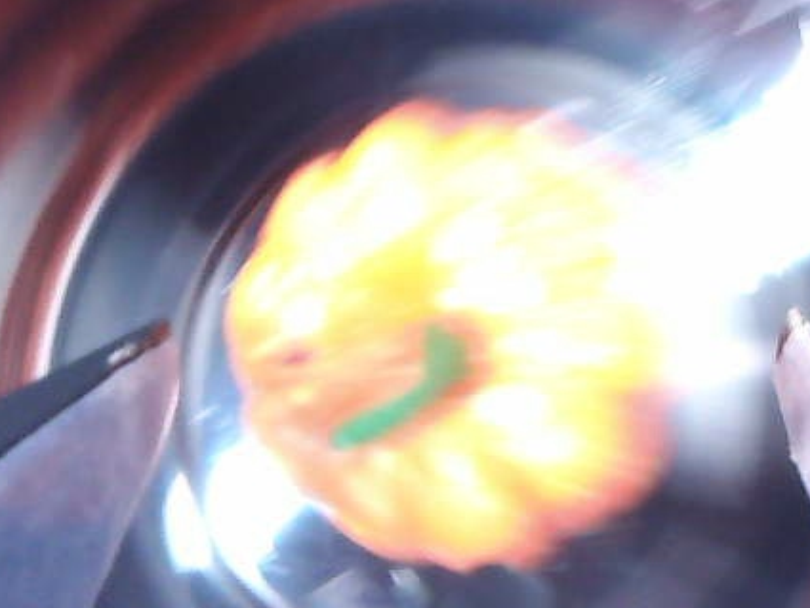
Laterally, the pot located at (27,105) lies away from the gripper tips by 9.2 centimeters to the left.
The lateral move that lines the hand up with the pumpkin located at (448,429) is 0.5 centimeters to the left.
The pumpkin located at (448,429) lies at roughly 13.4 centimeters from the camera.
For the fingertips to be even with the pot located at (27,105), the arm must advance 5.4 centimeters.
